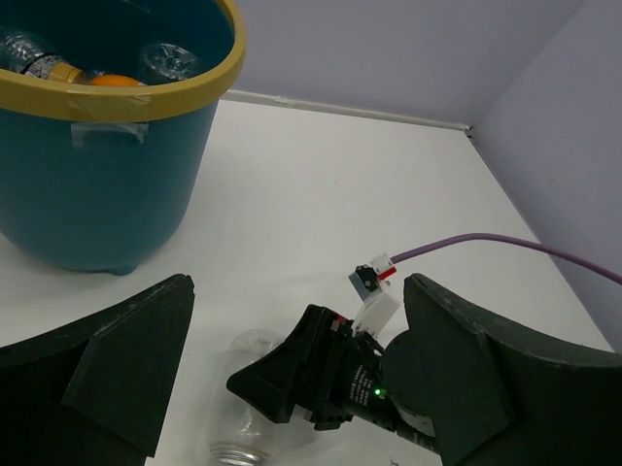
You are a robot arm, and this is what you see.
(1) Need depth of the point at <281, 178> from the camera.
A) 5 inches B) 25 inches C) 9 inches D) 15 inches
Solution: B)
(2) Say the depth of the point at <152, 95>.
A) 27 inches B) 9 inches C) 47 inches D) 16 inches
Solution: B)
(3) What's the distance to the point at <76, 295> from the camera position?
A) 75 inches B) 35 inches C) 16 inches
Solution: C)
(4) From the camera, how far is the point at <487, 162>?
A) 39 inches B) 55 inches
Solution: A)
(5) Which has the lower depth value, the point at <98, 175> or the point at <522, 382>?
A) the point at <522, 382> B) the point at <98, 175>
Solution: A)
